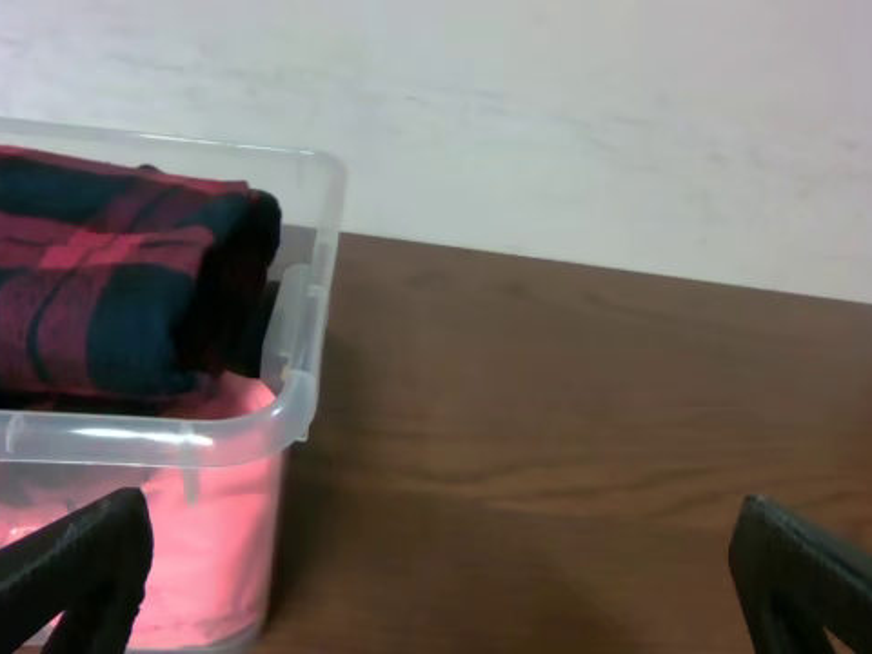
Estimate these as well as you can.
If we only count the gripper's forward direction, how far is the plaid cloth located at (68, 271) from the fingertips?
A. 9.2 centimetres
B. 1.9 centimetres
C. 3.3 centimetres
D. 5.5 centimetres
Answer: A
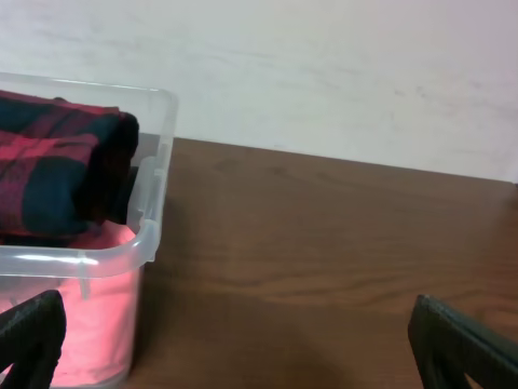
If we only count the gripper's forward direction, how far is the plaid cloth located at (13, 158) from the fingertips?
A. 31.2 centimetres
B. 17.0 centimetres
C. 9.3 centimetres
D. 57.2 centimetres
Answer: C
